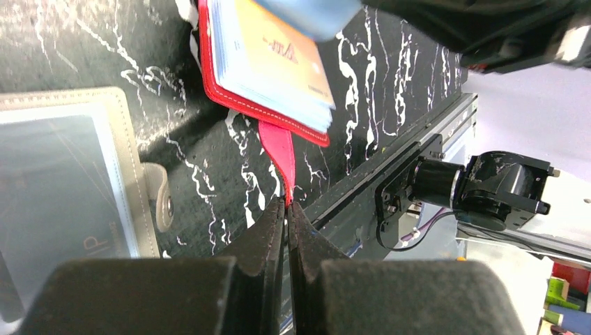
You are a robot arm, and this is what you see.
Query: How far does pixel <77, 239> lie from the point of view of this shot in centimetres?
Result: Somewhere near 14.5cm.
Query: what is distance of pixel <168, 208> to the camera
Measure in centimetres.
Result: Around 17.9cm.
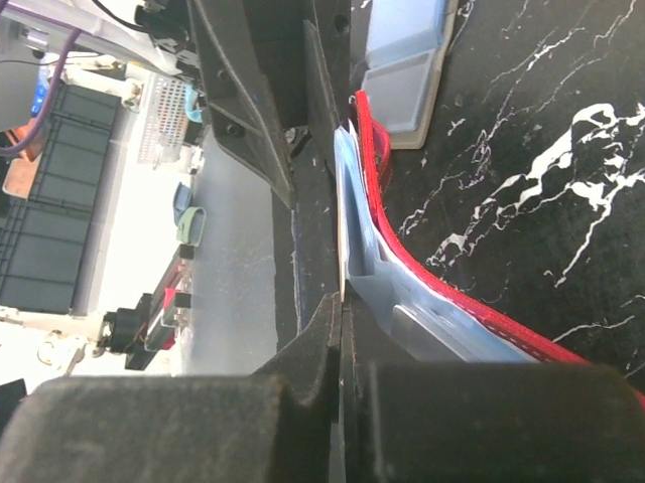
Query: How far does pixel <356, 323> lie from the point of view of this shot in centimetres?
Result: Somewhere near 10.8cm.
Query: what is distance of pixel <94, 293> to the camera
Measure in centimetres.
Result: Around 223.5cm.
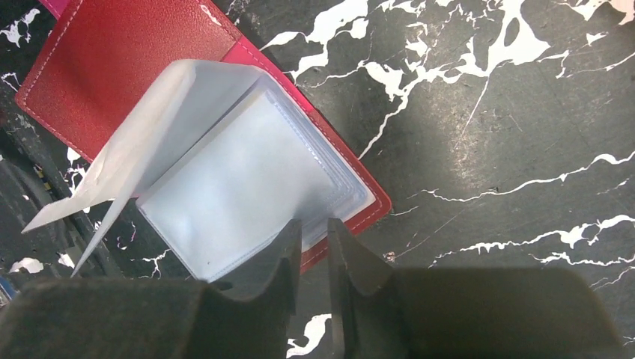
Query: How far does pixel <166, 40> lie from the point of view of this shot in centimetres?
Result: Somewhere near 15.0cm.
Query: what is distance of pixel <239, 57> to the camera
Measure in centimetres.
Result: Around 14.6cm.
